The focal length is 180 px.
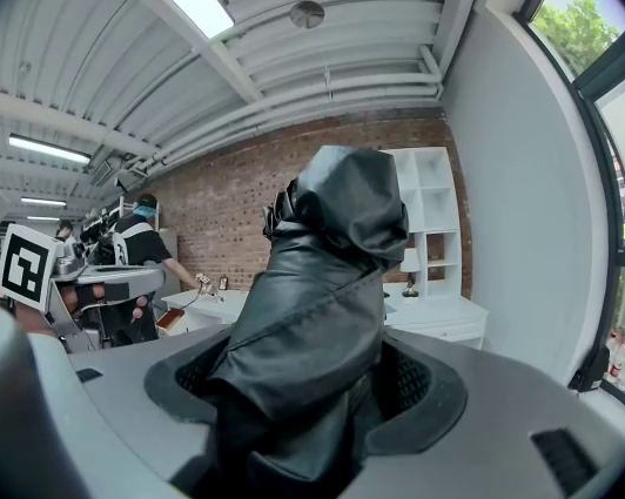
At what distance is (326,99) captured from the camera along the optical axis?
130.6cm

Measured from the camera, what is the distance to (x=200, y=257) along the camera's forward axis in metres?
2.050

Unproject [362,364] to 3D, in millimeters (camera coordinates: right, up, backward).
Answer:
(24, -55, -76)

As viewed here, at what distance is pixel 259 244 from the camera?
1.839m

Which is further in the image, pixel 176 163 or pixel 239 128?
pixel 176 163

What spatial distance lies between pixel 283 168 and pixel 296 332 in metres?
1.901

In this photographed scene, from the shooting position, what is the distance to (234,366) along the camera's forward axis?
0.067 metres

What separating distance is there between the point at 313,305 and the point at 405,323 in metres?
1.057

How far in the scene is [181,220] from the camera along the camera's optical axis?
2114mm

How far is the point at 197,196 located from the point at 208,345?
2.542 m

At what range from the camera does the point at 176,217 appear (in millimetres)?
2138

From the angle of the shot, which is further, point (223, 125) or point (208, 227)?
point (208, 227)

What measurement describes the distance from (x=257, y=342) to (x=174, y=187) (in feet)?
10.026

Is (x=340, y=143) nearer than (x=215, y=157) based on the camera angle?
Yes

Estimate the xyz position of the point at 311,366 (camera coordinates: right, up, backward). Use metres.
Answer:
(0.000, -0.050, -0.069)

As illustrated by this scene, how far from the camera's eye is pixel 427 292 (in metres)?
1.216

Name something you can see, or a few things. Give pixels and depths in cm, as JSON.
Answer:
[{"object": "umbrella", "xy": [330, 260], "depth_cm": 9.2}]

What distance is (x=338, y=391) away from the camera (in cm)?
6.9
